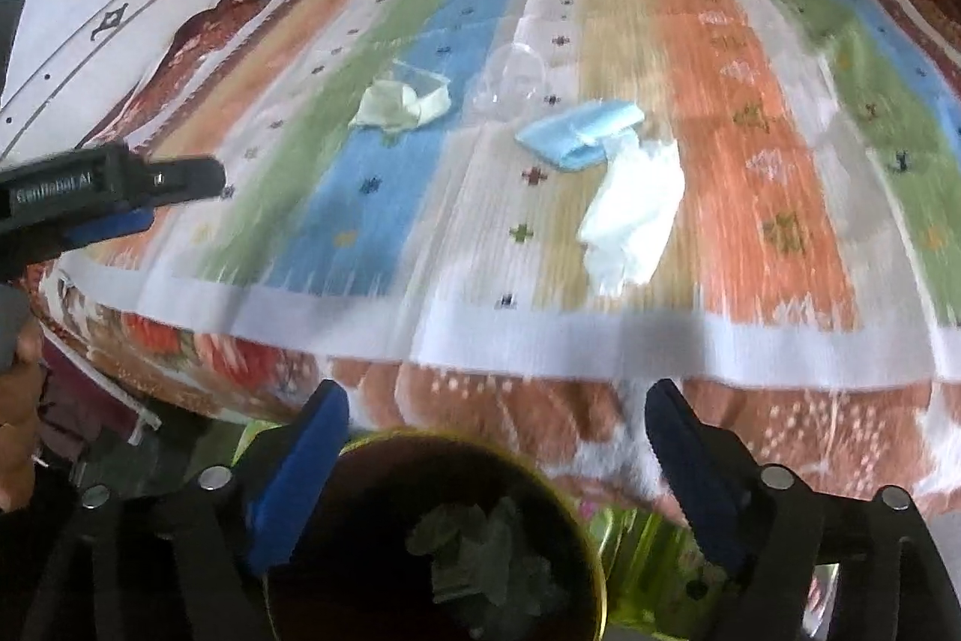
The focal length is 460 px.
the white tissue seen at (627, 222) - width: 55 mm
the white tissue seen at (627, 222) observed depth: 285 mm
